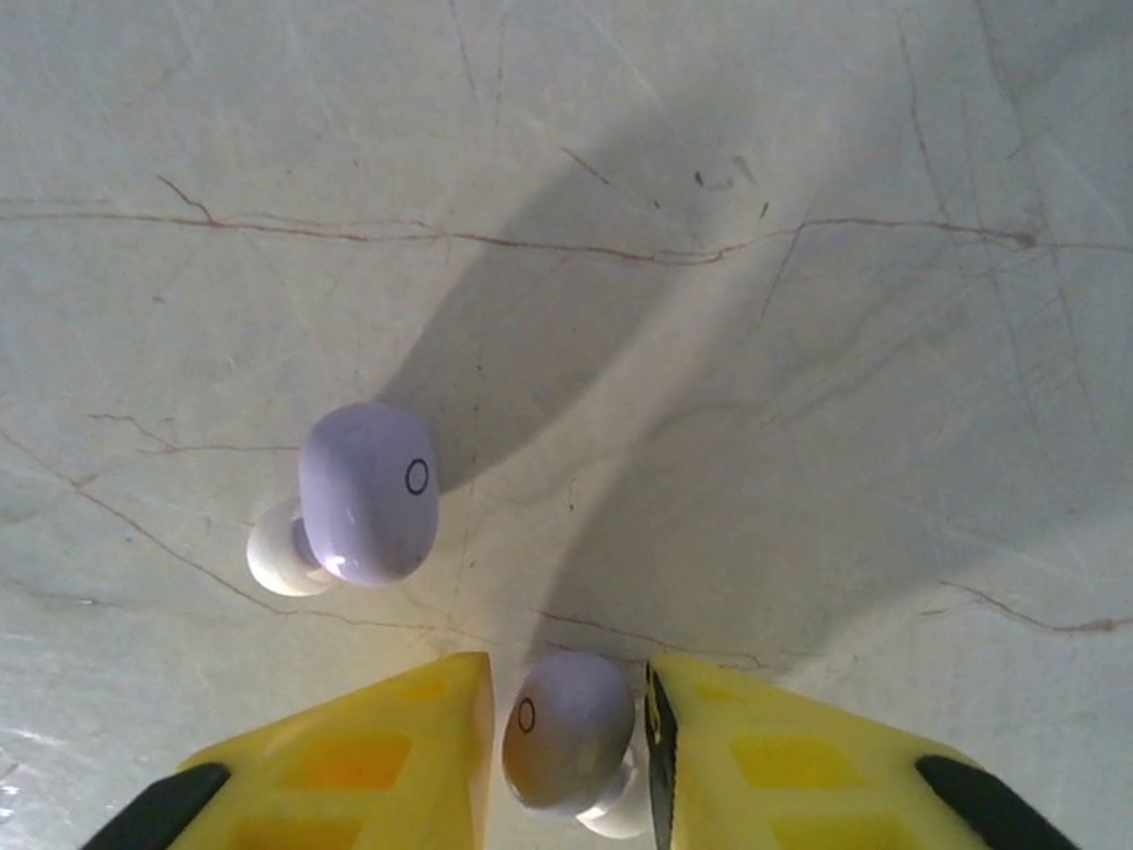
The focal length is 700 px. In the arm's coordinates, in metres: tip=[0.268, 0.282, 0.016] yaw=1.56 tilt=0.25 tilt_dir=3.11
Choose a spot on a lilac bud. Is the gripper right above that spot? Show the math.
Lilac bud: at (567, 726)
Spot straight below the gripper: (569, 689)
Offset right in the image: about 0.000 m
Offset up in the image: about 0.000 m
Image right, in the arm's axes = (cos(yaw), sin(yaw)) = (cos(1.56), sin(1.56)) = (0.011, 1.000)
Image up, in the arm's axes = (-sin(yaw), cos(yaw)) = (-1.000, 0.011)
Move = offset right * image right + offset up * image up = 0.000 * (0.011, 1.000) + 0.000 * (-1.000, 0.011) = (0.000, 0.000) m
New position = tip + move = (0.268, 0.282) + (0.000, 0.000) = (0.268, 0.282) m
Distance to move = sqrt(0.000^2 + 0.000^2) = 0.000 m
Lined up (within 0.02 m)? 0.000 < 0.02, so yes
